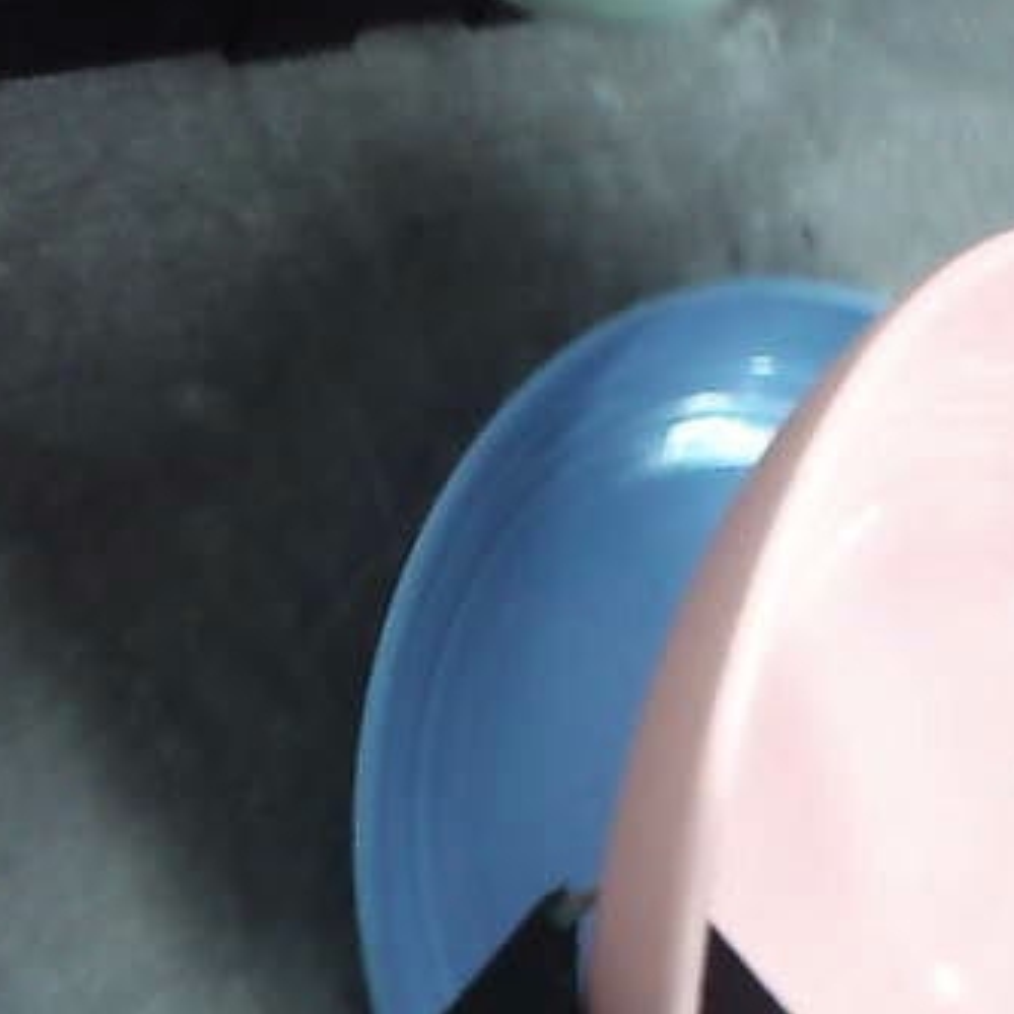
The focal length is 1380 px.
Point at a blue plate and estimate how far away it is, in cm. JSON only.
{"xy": [507, 665], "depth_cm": 24.3}
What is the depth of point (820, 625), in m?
0.170
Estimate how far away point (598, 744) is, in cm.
25.4
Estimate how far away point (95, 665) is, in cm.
21.7
